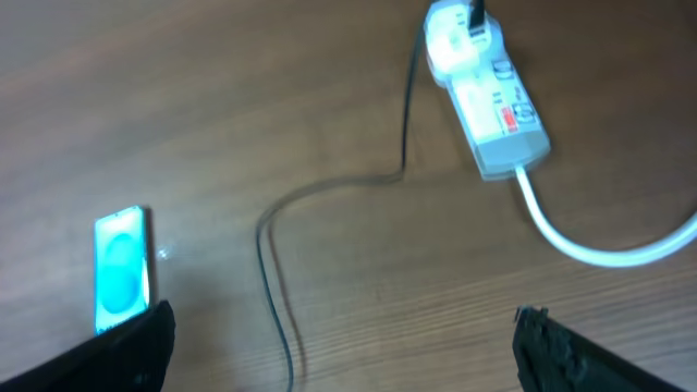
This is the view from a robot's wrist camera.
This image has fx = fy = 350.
Of point (19, 355) and point (123, 54), the camera is closer to point (19, 355).
The camera's distance to point (403, 71) comes out to 16.4 inches.
The 3D distance between point (403, 71) and point (506, 105) comes to 5.1 inches.
Measured from the camera, point (438, 142) is 14.8 inches away.
The segment joining point (269, 239) and point (653, 207) has a length of 14.3 inches.
The camera is separated from point (653, 207) by 12.2 inches.
Point (269, 239) sits 15.0 inches from the camera.
